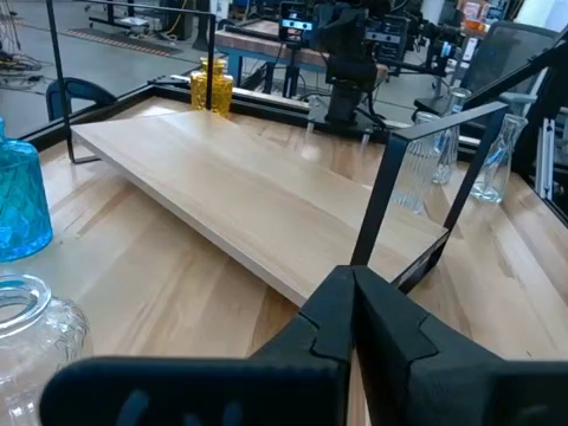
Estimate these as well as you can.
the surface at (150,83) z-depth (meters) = 0.766
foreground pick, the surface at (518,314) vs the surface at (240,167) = surface at (518,314)
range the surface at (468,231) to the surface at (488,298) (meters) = 0.137
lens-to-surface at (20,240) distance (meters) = 0.333
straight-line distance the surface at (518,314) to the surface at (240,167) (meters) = 0.330
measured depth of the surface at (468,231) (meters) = 0.485
